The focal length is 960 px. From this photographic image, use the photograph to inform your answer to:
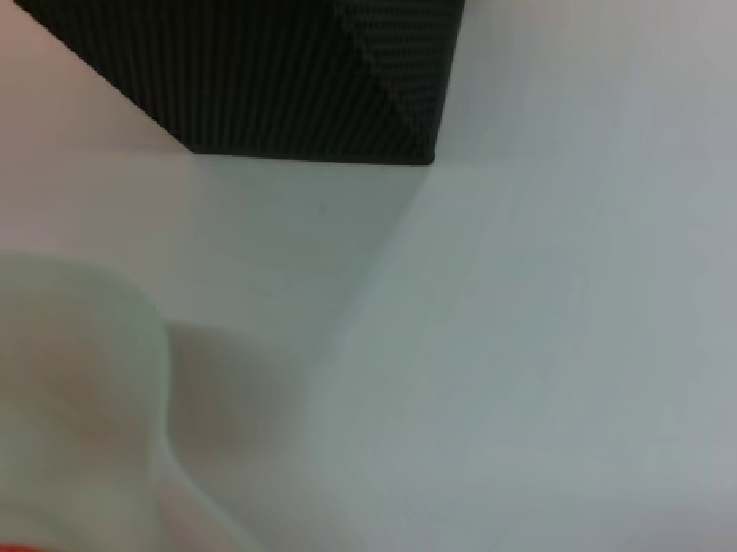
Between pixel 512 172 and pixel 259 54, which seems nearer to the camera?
pixel 259 54

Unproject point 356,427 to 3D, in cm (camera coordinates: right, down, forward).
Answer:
(-0.3, 3.7, 23.3)

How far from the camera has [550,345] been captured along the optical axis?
0.733 feet

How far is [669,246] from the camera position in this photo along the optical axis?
221mm

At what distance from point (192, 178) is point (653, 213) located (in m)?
0.123

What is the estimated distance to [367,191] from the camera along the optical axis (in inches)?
9.85

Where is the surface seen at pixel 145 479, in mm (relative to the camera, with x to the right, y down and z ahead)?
(-57, 52, 244)

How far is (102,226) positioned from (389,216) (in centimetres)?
8.7

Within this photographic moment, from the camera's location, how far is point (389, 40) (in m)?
0.209

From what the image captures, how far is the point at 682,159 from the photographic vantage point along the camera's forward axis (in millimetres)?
226

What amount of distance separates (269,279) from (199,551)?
0.233ft

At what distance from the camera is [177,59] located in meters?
0.212

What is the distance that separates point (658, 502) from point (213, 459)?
0.350 ft

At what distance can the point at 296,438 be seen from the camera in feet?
0.778

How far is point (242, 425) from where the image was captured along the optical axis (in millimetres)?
243

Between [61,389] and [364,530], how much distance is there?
0.090 m

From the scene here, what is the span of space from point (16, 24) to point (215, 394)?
14.7 cm

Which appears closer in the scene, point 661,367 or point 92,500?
point 661,367

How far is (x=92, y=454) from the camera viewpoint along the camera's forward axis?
0.250 meters

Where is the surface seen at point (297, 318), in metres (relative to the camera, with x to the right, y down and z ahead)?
(-0.018, 0.011, 0.247)
